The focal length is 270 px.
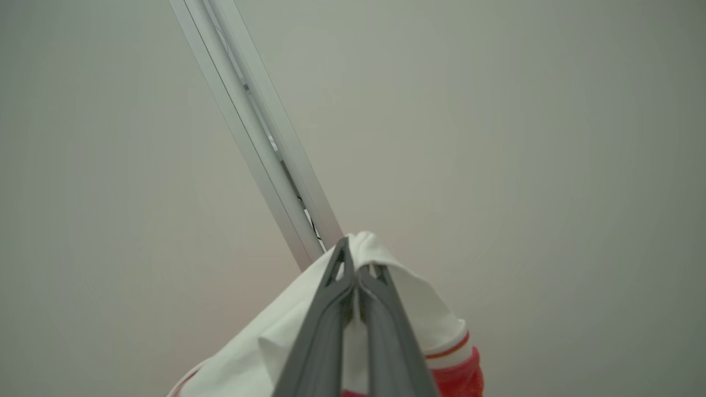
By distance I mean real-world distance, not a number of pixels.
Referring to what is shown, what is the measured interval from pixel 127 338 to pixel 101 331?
4.8 centimetres

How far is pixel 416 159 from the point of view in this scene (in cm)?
31.9

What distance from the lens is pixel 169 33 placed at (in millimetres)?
341

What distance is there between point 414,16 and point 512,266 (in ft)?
1.019

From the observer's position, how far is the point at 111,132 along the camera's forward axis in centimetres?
35.3

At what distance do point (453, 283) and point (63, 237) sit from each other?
0.534 m

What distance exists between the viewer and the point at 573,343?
0.296 meters

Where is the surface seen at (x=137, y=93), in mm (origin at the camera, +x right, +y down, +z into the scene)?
(-281, -137, 348)

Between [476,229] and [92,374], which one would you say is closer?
[476,229]

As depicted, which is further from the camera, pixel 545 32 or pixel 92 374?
pixel 92 374

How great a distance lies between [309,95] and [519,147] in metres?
0.255

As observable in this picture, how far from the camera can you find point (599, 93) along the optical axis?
282mm

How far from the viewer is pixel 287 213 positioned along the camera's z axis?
0.345 metres

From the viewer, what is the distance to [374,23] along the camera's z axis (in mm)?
321

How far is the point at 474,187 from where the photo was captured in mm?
309

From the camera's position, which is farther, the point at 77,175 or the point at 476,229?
the point at 77,175

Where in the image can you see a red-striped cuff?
[455,353]

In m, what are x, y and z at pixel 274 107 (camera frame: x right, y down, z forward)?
(-0.096, -0.113, 0.343)
